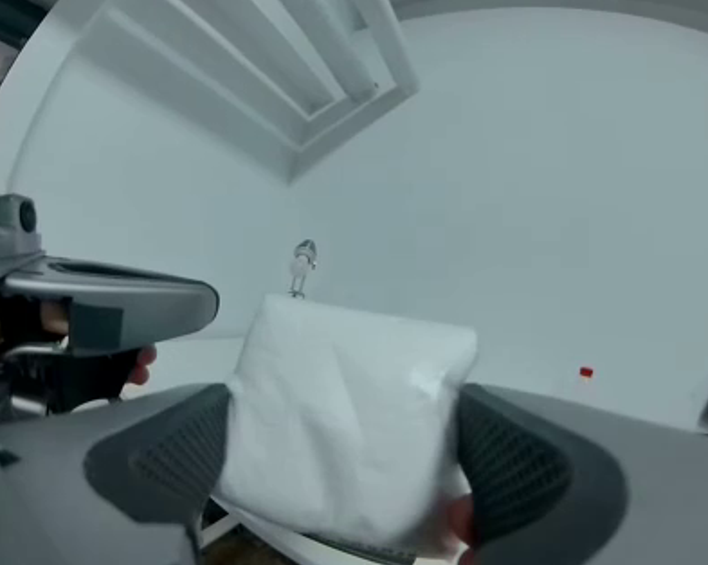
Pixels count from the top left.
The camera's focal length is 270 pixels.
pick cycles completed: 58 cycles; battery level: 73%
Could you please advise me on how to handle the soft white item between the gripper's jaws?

Please grip it gently and evenly from both sides, as it looks soft and could crumple if squeezed hard.

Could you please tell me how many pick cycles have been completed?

So far, 58 cycles have been completed.

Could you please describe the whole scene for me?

The view is a wide, curved one of a pale room with plain walls and a white slatted structure overhead. In the foreground, a gripper holds a soft white item, with another grey device and some fingers visible on the left. A small red item stands out against the pale background on the right.

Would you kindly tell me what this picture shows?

A gripper with dark textured pads is holding a soft, white, squarish item in front of pale walls.

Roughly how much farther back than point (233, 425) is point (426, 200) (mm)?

About 782 mm

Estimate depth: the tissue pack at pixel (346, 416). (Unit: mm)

About 79 mm

